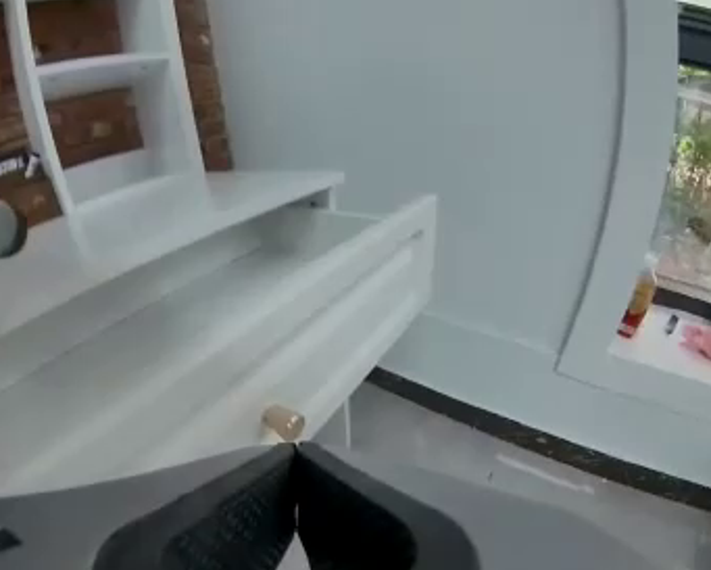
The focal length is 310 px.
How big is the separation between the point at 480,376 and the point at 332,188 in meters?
0.673

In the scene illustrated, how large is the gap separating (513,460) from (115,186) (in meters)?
1.306

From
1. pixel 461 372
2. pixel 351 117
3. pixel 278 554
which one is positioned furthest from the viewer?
pixel 461 372

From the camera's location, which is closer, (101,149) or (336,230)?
(336,230)

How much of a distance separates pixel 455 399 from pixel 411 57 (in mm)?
894

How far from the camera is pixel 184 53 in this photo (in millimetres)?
759

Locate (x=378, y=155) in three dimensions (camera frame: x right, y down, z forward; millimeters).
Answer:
(61, -312, 741)

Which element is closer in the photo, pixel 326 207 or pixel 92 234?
pixel 92 234

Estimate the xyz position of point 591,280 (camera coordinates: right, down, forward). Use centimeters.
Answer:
(49.0, -1.0, 59.8)

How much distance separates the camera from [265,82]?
0.796 metres

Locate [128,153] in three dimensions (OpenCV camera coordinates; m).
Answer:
(-0.565, -0.344, 0.637)

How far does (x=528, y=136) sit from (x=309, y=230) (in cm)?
46.7

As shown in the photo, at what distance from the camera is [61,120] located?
518 mm

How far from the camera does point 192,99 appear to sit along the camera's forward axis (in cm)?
83.8

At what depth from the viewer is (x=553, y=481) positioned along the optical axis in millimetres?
741

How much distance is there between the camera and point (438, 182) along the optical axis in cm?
69.7

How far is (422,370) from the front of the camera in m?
0.950

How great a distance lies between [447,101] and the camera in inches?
23.78

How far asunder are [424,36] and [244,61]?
548mm

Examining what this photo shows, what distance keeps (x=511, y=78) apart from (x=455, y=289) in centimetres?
48.1

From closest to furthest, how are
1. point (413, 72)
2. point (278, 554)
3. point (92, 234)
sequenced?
point (278, 554) < point (92, 234) < point (413, 72)

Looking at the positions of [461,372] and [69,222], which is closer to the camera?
[69,222]

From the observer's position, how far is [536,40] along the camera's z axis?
1.532ft
